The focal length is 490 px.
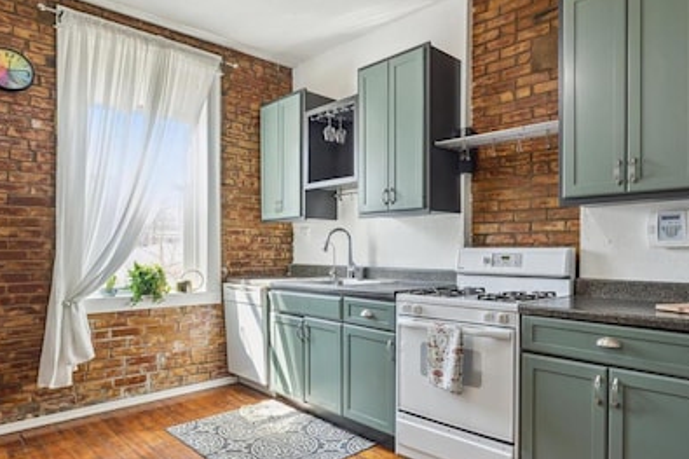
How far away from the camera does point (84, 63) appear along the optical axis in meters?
3.70

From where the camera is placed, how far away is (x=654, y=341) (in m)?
1.68

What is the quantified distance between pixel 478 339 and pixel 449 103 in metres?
1.64

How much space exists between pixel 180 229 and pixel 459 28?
2683 millimetres

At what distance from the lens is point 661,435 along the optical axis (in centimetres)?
165

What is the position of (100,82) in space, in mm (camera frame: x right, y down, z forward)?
(-1640, -1006, 3740)

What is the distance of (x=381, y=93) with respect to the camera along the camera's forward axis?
342 centimetres

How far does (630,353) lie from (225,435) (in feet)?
8.06

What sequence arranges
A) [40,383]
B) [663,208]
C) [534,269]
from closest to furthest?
[663,208] → [534,269] → [40,383]

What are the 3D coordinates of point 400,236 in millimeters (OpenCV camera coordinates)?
(445, 55, 3710)

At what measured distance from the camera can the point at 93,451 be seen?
3083 millimetres

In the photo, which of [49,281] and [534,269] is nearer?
[534,269]

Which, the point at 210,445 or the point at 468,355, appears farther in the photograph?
the point at 210,445

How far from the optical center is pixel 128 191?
380 cm

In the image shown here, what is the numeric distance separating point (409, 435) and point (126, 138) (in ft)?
9.30

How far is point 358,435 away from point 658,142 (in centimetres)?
240

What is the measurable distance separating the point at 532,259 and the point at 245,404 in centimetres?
241

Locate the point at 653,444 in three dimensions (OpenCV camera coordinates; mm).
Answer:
(1166, 811, 1668)

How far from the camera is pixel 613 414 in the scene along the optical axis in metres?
1.79

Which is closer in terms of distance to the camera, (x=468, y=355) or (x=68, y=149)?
(x=468, y=355)

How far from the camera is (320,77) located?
454 centimetres

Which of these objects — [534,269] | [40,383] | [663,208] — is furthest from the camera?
[40,383]

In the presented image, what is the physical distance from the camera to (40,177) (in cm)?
360
